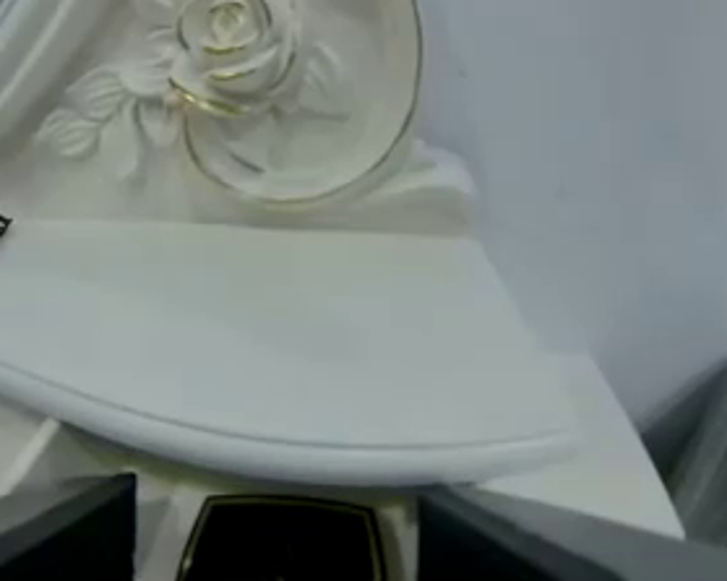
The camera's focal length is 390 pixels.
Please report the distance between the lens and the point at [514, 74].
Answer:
The point at [514, 74] sits about 7.6 in away.
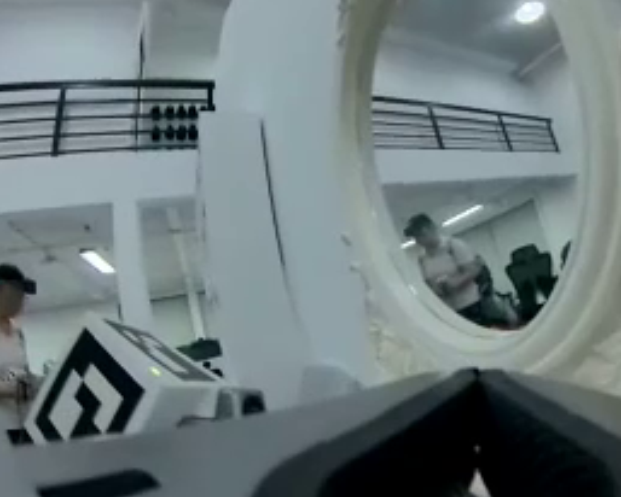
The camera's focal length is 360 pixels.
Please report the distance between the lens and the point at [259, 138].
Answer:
The point at [259, 138] sits about 60.4 in away.
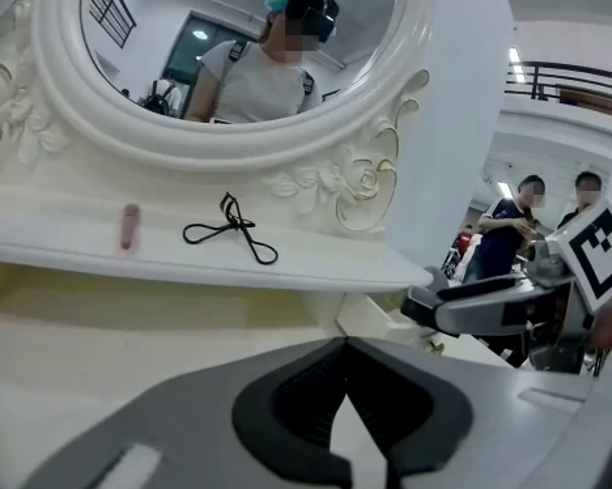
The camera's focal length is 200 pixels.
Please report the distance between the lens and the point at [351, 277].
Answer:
The point at [351, 277] sits about 7.6 in away.
